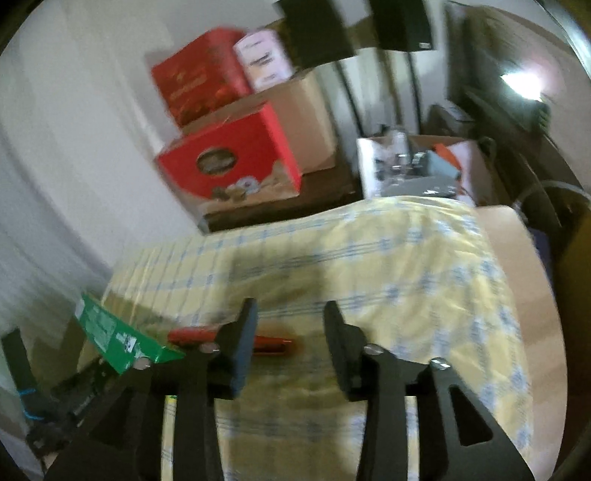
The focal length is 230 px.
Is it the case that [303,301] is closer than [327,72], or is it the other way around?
[303,301]

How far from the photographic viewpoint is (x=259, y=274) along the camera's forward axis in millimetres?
209

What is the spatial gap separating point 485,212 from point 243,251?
0.251 metres

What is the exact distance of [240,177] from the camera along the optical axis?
1.792 feet

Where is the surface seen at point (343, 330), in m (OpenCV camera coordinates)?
(0.021, 0.038, 0.091)

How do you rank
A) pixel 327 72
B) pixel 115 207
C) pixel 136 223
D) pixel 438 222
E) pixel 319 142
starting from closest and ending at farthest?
pixel 438 222 → pixel 115 207 → pixel 136 223 → pixel 319 142 → pixel 327 72

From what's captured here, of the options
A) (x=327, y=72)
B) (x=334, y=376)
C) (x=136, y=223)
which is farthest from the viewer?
(x=327, y=72)

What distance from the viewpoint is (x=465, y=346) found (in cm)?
10.7

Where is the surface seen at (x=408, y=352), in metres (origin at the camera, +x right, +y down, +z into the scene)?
(0.073, 0.072, 0.123)

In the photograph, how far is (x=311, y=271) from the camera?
0.192 m

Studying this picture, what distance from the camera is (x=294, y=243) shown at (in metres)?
0.220

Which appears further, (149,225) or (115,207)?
(149,225)

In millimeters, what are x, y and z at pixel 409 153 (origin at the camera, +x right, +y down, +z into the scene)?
(256, -195, 447)

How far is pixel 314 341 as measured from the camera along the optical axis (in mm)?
151

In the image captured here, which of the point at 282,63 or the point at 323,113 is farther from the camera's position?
the point at 323,113

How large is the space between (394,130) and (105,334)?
0.661 m

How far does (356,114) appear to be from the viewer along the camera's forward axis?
63.4cm

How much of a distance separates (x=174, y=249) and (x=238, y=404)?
0.230 metres

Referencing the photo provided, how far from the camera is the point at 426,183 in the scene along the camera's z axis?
0.384 m

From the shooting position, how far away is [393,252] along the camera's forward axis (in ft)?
0.575

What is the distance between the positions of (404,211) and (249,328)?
0.570 ft

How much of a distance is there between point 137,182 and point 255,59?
0.405 metres

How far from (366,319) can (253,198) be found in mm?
502
